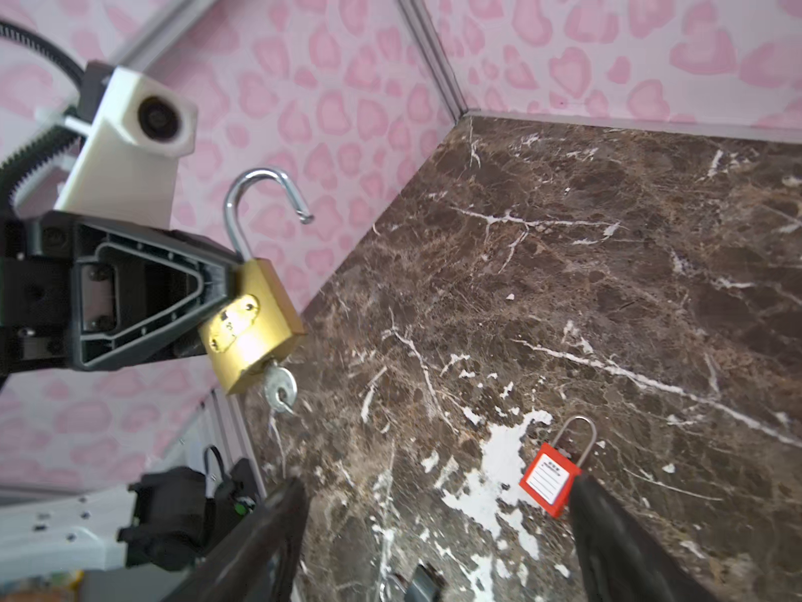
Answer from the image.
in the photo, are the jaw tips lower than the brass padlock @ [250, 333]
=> yes
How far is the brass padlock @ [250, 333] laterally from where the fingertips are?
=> 0.078 m to the left
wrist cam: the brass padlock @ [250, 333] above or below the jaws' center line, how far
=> 0.010 m up
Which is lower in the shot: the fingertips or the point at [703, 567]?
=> the point at [703, 567]
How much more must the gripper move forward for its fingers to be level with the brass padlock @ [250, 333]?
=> 0.065 m
